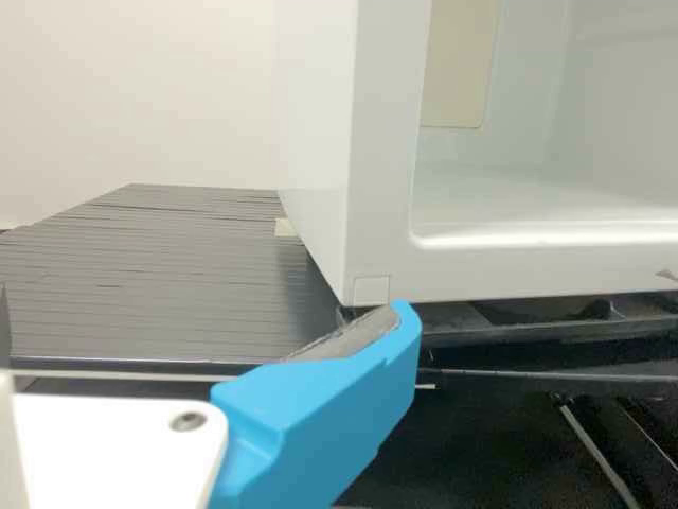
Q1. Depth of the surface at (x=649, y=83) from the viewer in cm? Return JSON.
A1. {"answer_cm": 41.5}

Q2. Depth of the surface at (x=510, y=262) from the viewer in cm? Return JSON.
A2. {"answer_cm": 26.0}

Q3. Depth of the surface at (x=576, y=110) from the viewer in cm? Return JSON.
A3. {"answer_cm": 50.5}

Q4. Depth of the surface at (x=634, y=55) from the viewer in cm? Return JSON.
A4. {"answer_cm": 43.0}

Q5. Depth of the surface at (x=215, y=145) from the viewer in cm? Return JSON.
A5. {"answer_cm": 99.1}

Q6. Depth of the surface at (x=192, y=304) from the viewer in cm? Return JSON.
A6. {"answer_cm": 35.6}

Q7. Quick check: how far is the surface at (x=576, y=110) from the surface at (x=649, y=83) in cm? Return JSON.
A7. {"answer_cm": 9.2}

